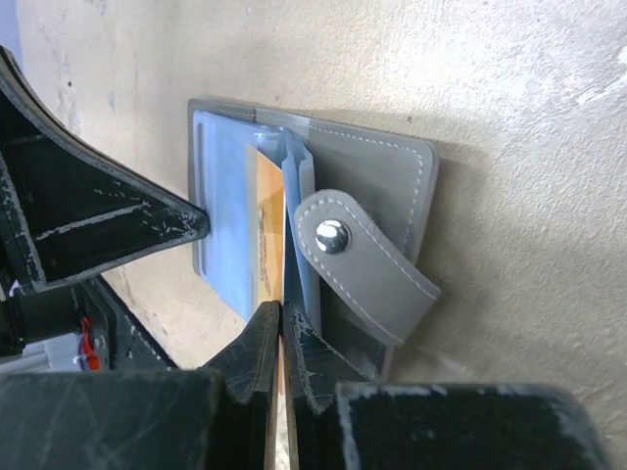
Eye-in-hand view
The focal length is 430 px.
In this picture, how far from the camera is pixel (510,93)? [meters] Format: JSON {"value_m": 0.116}
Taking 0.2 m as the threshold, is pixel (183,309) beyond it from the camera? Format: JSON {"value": true}
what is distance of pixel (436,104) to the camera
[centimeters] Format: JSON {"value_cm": 13.2}
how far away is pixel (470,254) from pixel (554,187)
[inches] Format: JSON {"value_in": 1.2}
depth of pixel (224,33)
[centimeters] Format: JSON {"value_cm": 20.5}
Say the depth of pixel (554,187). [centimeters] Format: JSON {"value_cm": 11.2}
